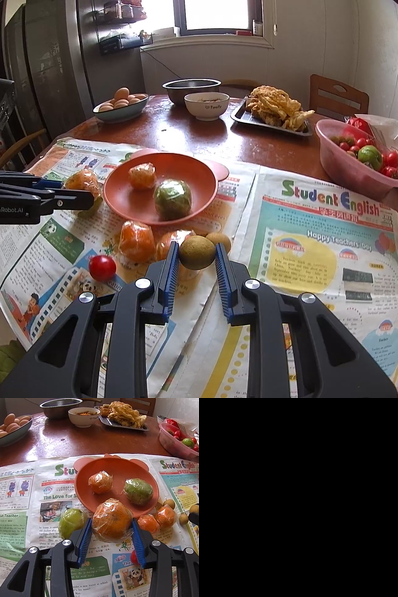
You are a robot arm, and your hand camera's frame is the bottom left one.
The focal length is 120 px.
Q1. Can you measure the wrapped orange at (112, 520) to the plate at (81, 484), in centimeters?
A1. ~11.1 cm

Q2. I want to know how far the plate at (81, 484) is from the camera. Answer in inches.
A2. Roughly 7.6 in.

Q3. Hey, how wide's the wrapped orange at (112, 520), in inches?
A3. I'd put it at 1.4 in.

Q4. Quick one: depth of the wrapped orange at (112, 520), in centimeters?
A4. 10.2 cm or so.

